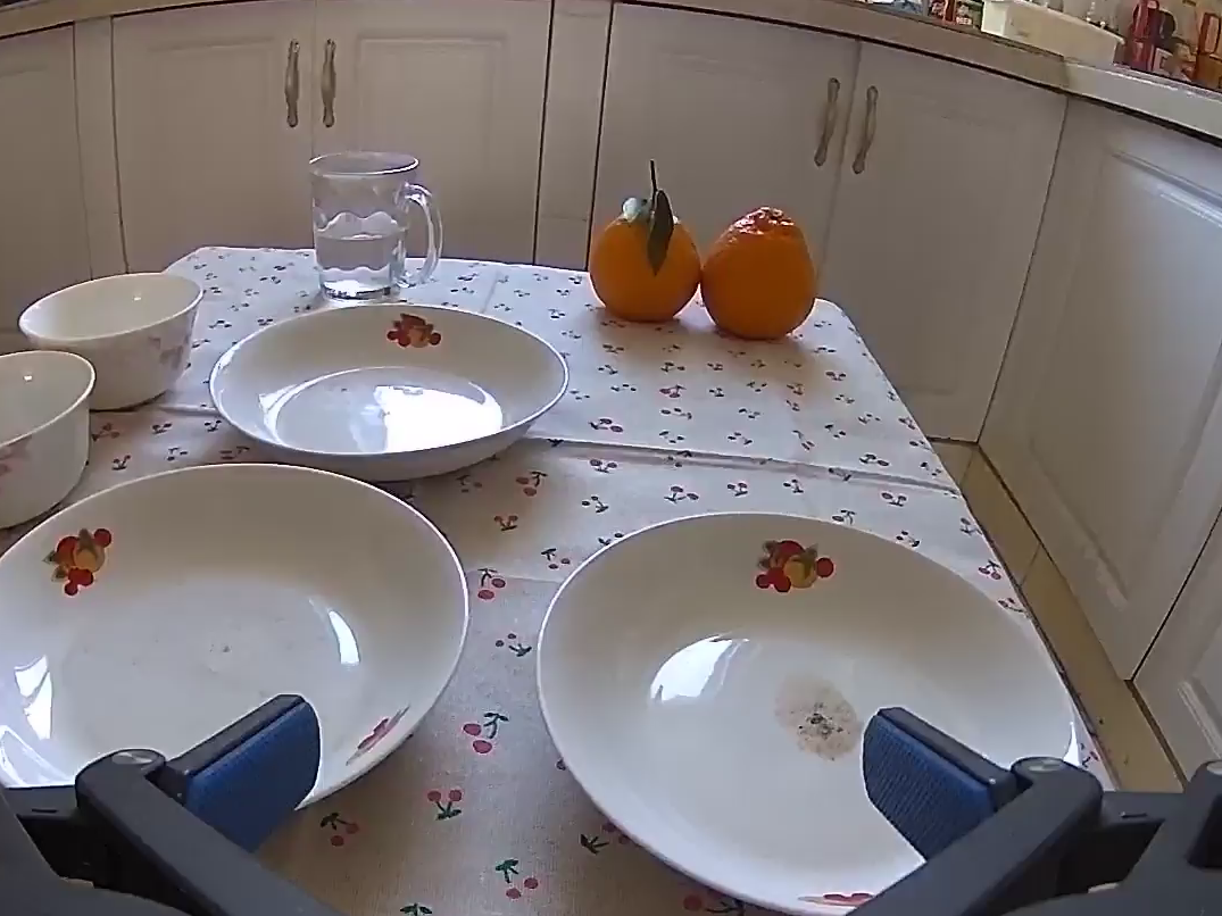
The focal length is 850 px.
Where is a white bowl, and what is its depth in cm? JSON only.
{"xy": [0, 449], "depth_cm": 28.2}
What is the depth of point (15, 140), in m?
1.153
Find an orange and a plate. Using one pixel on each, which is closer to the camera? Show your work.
Orange: pixel (758, 280), depth ≈ 55.6 cm
Plate: pixel (183, 598), depth ≈ 29.3 cm
Compare the depths: 29.3 < 55.6
Closer to the camera: plate
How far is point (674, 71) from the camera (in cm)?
114.3
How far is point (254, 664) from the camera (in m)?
0.271
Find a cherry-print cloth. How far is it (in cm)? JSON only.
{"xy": [467, 834], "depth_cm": 23.2}
